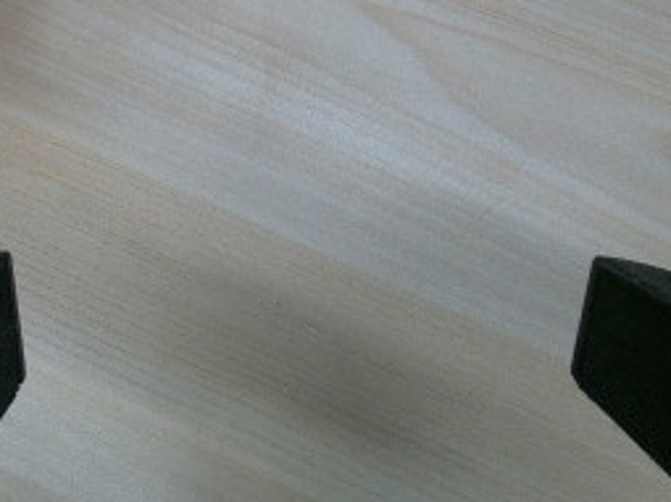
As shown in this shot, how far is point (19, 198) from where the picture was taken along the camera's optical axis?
13.9 centimetres

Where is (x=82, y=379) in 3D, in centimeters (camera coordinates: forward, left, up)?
(13.4, 6.2, -3.2)

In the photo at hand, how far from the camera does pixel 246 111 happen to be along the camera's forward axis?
0.495 feet

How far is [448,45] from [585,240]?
0.062m

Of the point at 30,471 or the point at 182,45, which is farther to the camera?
the point at 182,45

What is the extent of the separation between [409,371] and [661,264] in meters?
0.069

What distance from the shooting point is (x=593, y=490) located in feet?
0.476

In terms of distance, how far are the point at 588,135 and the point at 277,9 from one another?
90 millimetres

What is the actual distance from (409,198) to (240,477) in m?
0.081

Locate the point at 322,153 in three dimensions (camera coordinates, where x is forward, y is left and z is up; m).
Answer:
(0.151, 0.004, 0.026)

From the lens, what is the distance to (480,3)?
16.4 centimetres

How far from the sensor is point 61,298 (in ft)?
0.449

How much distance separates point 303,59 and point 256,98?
1.7 cm

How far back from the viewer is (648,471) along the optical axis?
14.8 cm

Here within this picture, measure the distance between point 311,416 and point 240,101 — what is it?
8.3 centimetres

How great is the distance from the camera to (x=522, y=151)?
15.8 cm

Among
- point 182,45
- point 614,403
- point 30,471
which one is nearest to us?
point 614,403

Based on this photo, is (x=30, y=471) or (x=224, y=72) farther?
(x=224, y=72)

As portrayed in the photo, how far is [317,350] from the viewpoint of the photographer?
0.143 m

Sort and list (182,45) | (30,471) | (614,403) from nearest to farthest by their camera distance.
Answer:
(614,403) → (30,471) → (182,45)

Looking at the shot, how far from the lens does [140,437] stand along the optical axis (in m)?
0.134

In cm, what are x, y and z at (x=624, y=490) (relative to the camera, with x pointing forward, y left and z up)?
(14.6, -6.6, -5.6)
